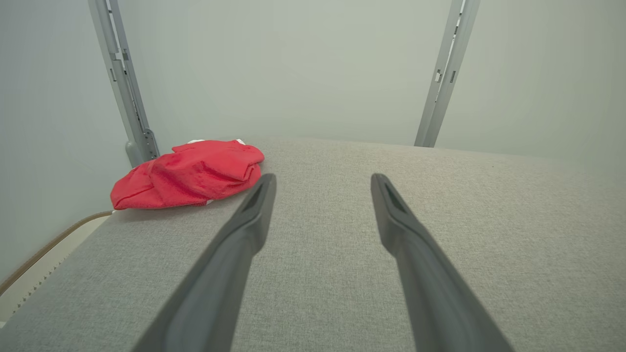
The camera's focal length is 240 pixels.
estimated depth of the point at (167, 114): 33.3 in
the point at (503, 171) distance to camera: 16.9 in
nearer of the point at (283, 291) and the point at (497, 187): The point at (283, 291)
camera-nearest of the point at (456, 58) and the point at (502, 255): The point at (502, 255)
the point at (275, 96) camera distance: 31.2 in
